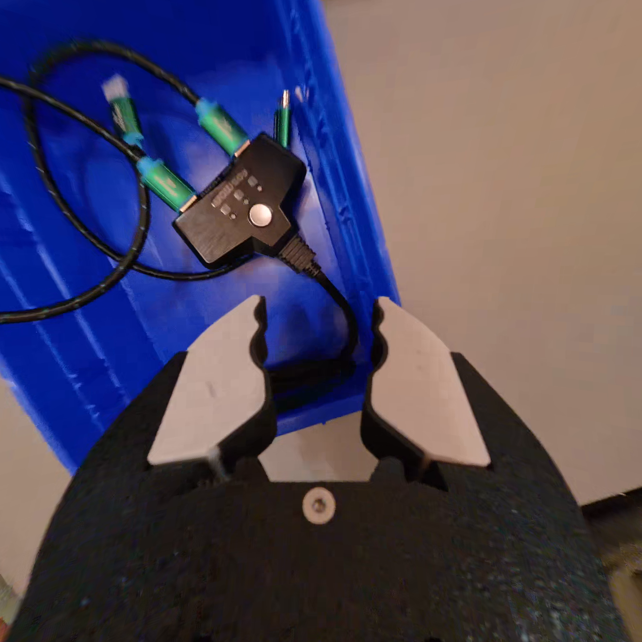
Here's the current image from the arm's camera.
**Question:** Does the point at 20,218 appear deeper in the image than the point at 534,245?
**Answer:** nope

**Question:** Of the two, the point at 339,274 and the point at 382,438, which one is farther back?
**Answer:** the point at 339,274

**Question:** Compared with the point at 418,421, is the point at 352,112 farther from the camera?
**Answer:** yep

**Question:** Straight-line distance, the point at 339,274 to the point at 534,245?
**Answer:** 7.1 inches

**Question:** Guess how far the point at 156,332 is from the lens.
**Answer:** 9.6 inches

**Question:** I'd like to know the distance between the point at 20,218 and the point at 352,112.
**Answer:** 9.4 inches

